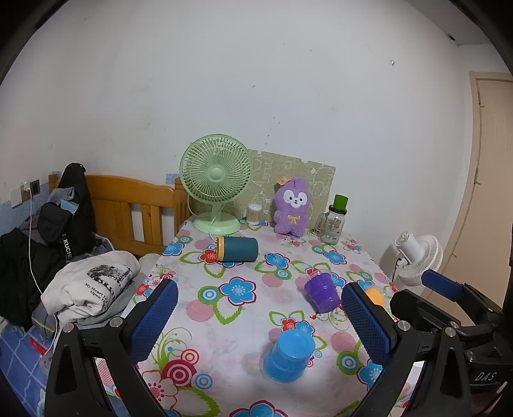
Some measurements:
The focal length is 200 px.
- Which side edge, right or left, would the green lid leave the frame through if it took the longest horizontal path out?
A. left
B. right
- A.
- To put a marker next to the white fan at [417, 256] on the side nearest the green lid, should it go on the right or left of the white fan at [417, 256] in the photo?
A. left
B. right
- A.
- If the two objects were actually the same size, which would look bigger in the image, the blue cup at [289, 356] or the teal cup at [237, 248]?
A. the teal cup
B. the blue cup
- B.
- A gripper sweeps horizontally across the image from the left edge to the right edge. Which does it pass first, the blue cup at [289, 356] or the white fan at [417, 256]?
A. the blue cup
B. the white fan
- A.
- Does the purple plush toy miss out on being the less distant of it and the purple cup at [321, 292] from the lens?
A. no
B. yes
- B.
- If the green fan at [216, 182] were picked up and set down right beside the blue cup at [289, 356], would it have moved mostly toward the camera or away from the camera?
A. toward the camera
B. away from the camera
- A.
